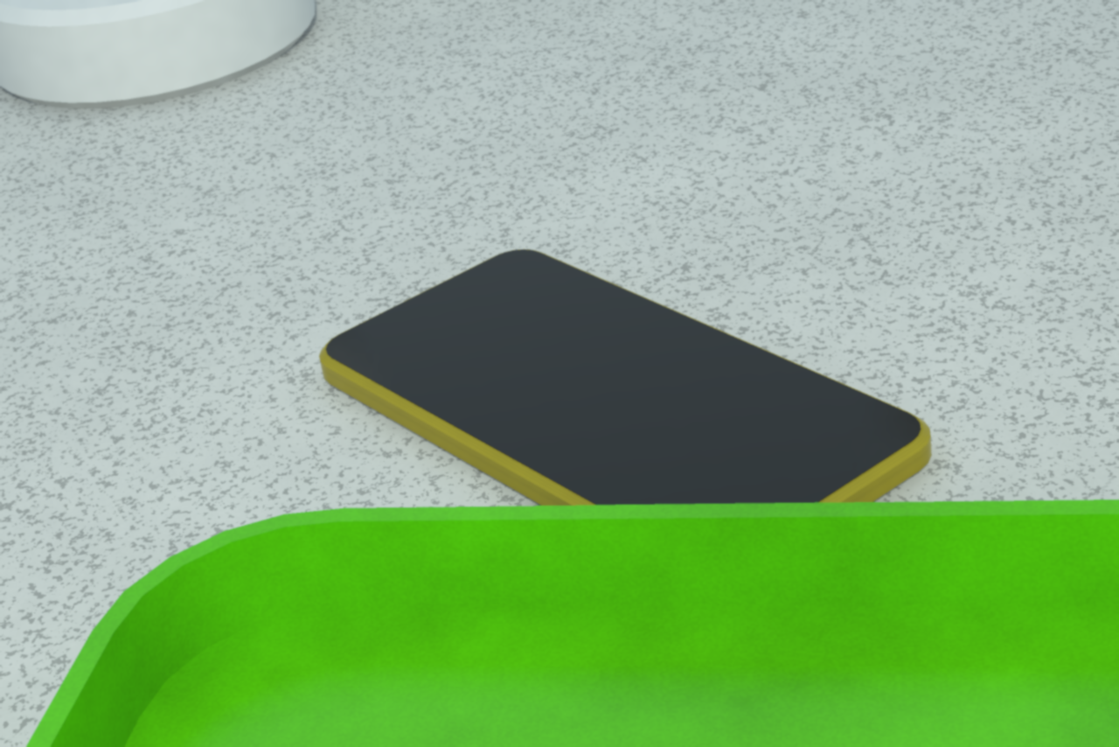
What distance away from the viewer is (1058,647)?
0.375 m

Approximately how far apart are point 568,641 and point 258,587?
65 mm

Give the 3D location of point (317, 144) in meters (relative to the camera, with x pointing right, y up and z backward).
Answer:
(-0.075, 0.071, -0.627)

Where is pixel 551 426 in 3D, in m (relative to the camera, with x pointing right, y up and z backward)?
(-0.002, -0.012, -0.454)

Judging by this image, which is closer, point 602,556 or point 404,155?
point 602,556

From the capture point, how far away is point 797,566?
1.284ft

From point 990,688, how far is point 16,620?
0.204 metres

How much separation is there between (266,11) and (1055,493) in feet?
1.183

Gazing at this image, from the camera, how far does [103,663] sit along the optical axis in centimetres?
37.8

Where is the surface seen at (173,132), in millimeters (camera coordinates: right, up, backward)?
(-124, 77, -651)

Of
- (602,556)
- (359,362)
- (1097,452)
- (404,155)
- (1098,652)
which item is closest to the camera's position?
(1098,652)

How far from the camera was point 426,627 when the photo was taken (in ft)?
1.329

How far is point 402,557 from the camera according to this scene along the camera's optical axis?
16.00 inches

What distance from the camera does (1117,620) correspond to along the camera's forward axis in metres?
0.379

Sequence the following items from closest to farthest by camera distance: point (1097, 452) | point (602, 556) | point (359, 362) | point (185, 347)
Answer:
point (602, 556) < point (1097, 452) < point (359, 362) < point (185, 347)

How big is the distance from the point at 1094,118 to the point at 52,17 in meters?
0.332

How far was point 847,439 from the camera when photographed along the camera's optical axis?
434 mm

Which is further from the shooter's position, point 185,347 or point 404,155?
point 404,155

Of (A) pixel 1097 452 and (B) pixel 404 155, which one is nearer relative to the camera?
(A) pixel 1097 452

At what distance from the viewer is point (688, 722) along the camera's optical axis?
370mm

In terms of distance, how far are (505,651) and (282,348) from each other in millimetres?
150

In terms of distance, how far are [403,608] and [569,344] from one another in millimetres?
97

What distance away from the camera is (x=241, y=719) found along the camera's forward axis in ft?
1.273
